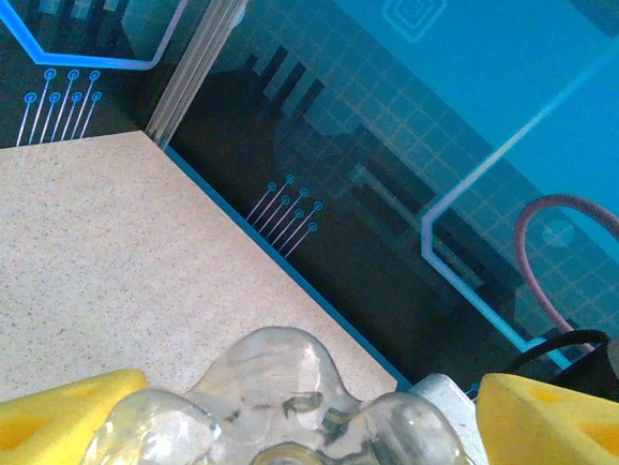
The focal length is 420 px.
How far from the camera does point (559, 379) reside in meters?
0.191

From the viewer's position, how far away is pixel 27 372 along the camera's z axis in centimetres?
41.6

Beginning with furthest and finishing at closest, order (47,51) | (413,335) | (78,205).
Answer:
(413,335) > (78,205) > (47,51)

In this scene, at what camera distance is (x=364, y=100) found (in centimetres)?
69.0

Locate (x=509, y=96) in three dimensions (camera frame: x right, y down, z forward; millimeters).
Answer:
(291, -197, 608)

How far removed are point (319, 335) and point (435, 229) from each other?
271 millimetres

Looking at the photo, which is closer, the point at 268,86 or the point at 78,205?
the point at 78,205

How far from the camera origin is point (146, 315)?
54.7cm

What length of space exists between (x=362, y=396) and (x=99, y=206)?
520 mm

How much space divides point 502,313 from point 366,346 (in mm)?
255

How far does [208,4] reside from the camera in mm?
703

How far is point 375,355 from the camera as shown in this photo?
807 millimetres

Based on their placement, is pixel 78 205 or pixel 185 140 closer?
pixel 78 205

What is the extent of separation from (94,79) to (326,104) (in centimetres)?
36.7

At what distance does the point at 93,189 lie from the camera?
25.34 inches

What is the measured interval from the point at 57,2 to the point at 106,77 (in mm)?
156

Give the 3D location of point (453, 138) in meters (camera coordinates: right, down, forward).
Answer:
(0.225, -0.146, 0.655)

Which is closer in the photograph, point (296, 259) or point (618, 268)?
point (618, 268)

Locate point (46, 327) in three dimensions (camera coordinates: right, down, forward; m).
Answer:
(-0.294, 0.106, 0.457)

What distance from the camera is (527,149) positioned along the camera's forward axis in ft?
2.031

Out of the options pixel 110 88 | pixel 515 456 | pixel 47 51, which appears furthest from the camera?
pixel 110 88

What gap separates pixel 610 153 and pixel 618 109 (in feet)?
0.192

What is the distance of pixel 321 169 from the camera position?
0.757m
